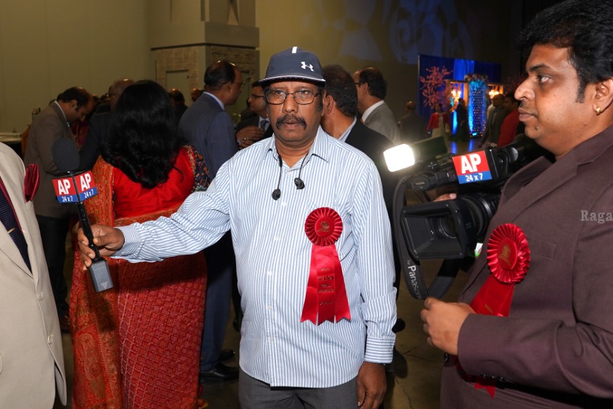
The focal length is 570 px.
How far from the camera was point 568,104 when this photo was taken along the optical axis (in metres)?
1.14

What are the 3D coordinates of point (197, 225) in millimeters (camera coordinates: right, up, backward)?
(-369, -72, -1907)

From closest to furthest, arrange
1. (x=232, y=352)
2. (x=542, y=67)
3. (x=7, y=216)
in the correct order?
1. (x=542, y=67)
2. (x=7, y=216)
3. (x=232, y=352)

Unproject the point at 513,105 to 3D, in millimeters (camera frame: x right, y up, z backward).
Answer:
(2852, 1368, -8031)

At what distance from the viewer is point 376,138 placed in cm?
289

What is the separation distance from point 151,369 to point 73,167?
56.0 inches

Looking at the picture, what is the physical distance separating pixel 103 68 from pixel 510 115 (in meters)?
6.44

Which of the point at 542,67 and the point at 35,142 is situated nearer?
the point at 542,67

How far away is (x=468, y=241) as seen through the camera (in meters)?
1.30

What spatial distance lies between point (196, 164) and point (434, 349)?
7.28 feet

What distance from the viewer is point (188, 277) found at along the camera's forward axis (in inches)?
108

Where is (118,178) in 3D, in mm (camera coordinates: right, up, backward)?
(-859, 117, -2559)

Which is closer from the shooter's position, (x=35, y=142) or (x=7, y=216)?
(x=7, y=216)

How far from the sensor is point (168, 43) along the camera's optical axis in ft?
31.4

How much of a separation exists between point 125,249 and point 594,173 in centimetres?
128

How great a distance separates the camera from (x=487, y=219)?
1331 millimetres

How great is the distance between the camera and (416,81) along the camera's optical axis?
1541 centimetres

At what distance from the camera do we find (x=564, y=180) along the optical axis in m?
1.11

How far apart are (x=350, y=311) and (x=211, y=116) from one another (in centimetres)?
226

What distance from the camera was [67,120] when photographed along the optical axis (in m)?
4.61

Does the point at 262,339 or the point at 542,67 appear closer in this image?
the point at 542,67

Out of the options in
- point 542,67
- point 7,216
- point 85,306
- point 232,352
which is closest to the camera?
point 542,67

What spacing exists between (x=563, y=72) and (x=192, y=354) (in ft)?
7.21
